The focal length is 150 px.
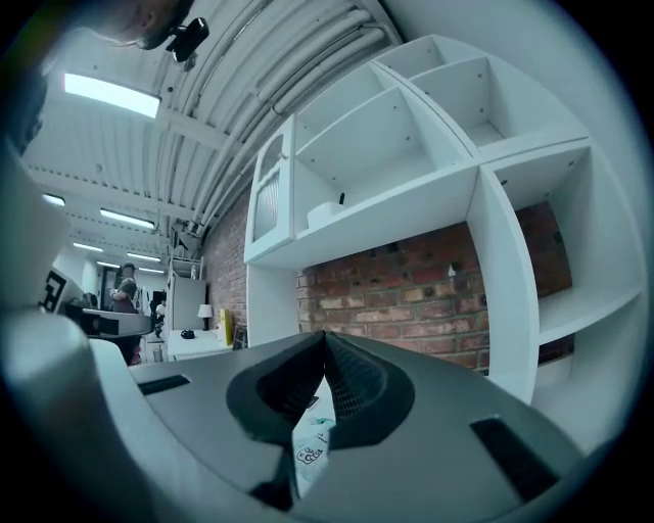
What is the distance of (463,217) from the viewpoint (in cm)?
31.1

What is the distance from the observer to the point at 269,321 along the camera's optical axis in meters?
0.560

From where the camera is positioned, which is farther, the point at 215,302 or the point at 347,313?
the point at 215,302

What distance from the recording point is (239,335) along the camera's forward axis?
3.389 ft

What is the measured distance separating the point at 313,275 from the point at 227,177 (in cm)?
167.7

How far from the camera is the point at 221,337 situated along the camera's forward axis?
119.8cm

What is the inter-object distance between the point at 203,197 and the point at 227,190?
0.402 meters

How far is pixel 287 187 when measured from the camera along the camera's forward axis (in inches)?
16.65

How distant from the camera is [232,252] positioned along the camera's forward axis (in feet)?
5.172

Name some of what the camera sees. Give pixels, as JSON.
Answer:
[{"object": "pouch", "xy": [313, 449]}]

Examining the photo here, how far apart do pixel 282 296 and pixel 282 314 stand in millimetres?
74

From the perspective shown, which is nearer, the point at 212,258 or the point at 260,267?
the point at 260,267

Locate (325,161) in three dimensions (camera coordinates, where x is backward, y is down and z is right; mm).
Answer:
(-507, -348, -3)

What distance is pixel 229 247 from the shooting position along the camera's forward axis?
1679 millimetres

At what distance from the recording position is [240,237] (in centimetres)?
148.4

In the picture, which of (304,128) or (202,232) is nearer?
(304,128)

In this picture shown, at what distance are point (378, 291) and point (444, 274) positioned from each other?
9.00 inches

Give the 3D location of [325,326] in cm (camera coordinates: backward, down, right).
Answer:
(-65.5, 31.0, -0.4)
